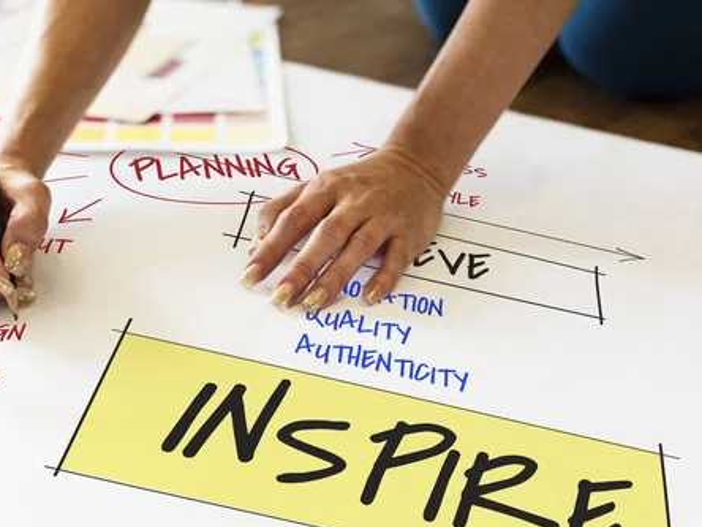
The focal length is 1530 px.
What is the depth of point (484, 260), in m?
1.01
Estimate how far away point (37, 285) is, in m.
0.96
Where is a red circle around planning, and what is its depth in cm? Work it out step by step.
Pixel: (195, 201)
Endpoints: (119, 185), (318, 173)
Span in pixels = sqrt((318 - 119)^2 + (185 - 173)^2) = 199 px
Real span: about 14.1 cm
Depth = focal length * real span / span in pixels = 1530 * 14.1 / 199 = 108.4 cm
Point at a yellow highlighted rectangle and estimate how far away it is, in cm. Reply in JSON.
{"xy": [378, 467], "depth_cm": 84.7}
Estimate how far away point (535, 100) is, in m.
1.23
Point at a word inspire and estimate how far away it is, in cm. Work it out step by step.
Pixel: (399, 459)
Endpoints: (184, 412), (620, 526)
Span in pixels = sqrt((620 - 184)^2 + (526 - 412)^2) = 451 px
Real span: about 25.2 cm
Depth = focal length * real span / span in pixels = 1530 * 25.2 / 451 = 85.5 cm
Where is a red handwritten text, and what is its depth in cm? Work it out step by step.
Pixel: (215, 168)
Endpoints: (130, 166), (298, 166)
Span in pixels = 298 - 130 = 168 px
Real span: about 12.1 cm
Depth = focal length * real span / span in pixels = 1530 * 12.1 / 168 = 110.2 cm
